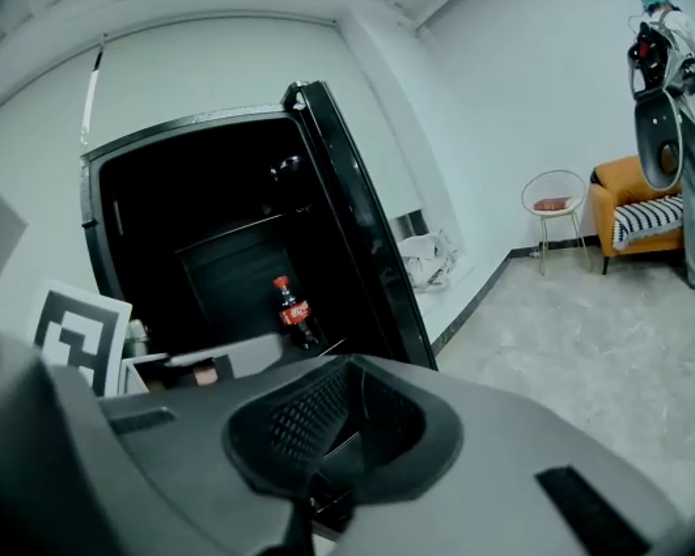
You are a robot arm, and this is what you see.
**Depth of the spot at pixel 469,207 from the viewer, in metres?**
Around 1.23 m.

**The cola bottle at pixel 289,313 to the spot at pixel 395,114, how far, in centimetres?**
They're about 143 cm apart.

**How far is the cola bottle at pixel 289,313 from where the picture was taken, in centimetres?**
Estimated at 39 cm.

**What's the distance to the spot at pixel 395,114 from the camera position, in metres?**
It's roughly 1.07 m from the lens.

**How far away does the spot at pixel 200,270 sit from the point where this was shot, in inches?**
I'd estimate 18 in.

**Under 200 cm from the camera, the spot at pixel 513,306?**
yes

